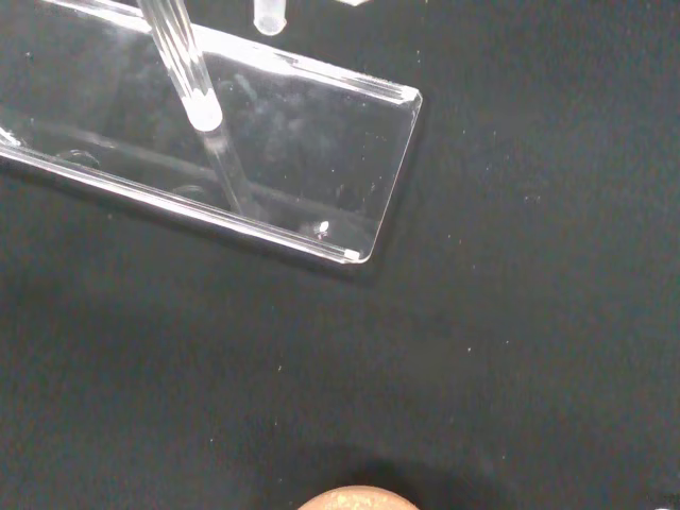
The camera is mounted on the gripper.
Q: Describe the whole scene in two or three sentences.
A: A clear, rectangular plastic object with rounded corners lies on a dark surface dotted with small pale specks. A clear rod or tube extends over it from the top of the view, and the tip of another translucent piece shows at the top edge. Part of a rounded, copper or tan object is visible at the bottom edge.
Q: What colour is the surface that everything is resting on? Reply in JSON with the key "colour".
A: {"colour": "black"}
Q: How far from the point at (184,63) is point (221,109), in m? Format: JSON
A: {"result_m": 0.053}
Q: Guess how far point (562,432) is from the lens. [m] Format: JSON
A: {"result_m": 0.282}
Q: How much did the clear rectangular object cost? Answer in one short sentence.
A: I can't tell its price from a photo.
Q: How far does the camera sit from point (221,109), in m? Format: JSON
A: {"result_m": 0.323}
